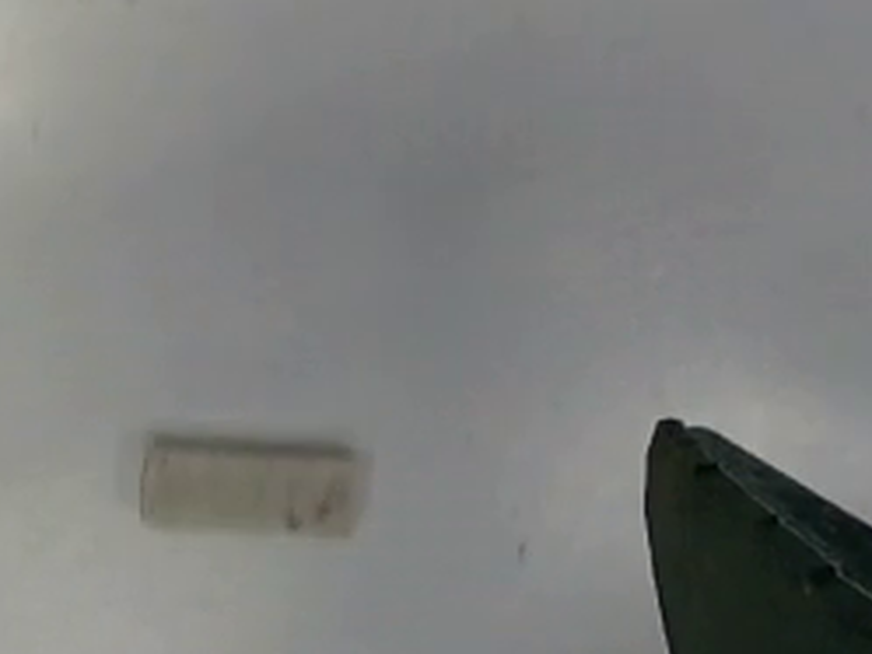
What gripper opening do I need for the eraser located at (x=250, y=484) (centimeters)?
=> Approx. 2.4 centimeters
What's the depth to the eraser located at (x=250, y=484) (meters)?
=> Approx. 0.346 meters
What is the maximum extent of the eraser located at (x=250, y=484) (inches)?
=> Approx. 2.2 inches
